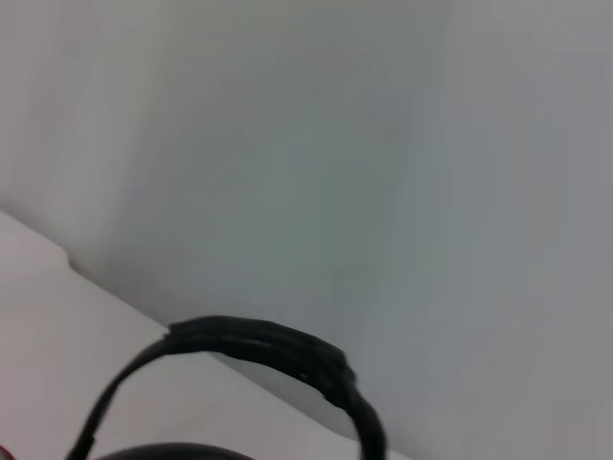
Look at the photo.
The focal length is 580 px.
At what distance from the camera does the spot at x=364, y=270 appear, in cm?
I'd say 41.8cm.
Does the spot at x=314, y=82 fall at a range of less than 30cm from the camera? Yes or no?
No.
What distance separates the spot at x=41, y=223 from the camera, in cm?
About 62.5cm from the camera.
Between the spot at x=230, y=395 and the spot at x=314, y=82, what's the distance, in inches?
Straight line: 9.4in.
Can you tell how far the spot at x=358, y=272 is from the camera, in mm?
Looks like 420mm.
